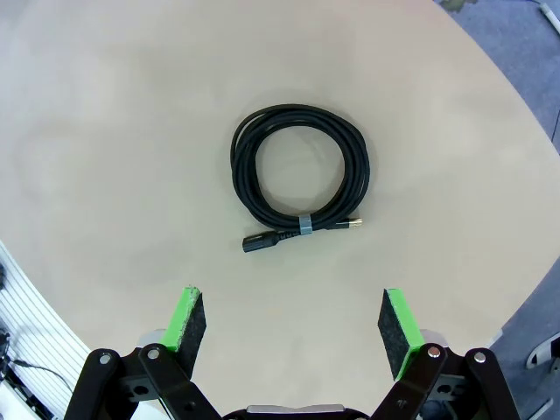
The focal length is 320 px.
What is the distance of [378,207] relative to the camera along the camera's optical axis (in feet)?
0.97

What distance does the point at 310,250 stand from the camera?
0.31 m

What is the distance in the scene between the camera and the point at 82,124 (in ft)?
1.00

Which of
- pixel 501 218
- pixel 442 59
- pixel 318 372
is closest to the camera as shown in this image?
pixel 442 59

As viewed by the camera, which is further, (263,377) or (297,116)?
(263,377)

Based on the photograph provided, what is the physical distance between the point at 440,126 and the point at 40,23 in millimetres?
523

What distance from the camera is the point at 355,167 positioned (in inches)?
10.73

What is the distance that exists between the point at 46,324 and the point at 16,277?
128 mm

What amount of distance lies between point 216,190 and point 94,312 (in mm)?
232

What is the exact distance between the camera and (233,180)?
28.7 cm

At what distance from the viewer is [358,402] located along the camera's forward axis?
1.106ft

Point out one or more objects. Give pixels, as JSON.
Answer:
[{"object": "coiled cable", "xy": [300, 187]}]

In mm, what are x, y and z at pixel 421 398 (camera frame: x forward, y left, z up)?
(72, -39, -50)

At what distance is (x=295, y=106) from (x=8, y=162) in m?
0.40

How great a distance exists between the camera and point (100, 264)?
1.086 feet

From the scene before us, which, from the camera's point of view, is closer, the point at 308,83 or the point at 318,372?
the point at 308,83

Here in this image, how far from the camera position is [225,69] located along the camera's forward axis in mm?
283

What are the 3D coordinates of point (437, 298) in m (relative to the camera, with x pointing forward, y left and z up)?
(0.306, -0.168, -0.086)
